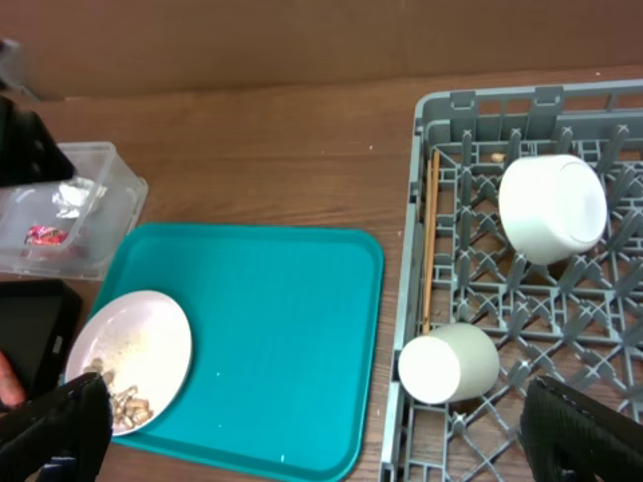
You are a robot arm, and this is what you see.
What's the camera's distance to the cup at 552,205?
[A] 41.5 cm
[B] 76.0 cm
[A] 41.5 cm

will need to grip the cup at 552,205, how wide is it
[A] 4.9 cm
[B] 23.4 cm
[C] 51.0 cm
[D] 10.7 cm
[D] 10.7 cm

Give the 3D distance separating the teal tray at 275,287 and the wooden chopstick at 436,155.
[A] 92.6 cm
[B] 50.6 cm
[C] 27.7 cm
[C] 27.7 cm

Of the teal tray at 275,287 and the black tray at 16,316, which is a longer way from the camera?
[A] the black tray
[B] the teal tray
[A] the black tray

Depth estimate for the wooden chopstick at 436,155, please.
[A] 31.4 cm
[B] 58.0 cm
[B] 58.0 cm

